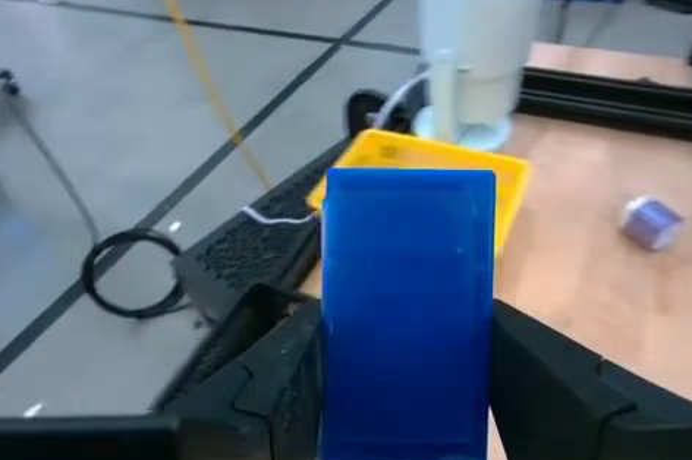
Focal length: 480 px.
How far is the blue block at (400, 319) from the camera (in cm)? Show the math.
Physical span ~ 3.4 cm
Edge pixels: (323, 318), (492, 321)
Span in pixels = sqrt((492 - 323)**2 + (321 - 318)**2) = 169 px
Depth = focal length * physical span / span in pixels = 480 * 3.4 / 169 = 9.7 cm
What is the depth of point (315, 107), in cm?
219.2
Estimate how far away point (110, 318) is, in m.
1.436
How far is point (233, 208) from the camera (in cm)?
174.6
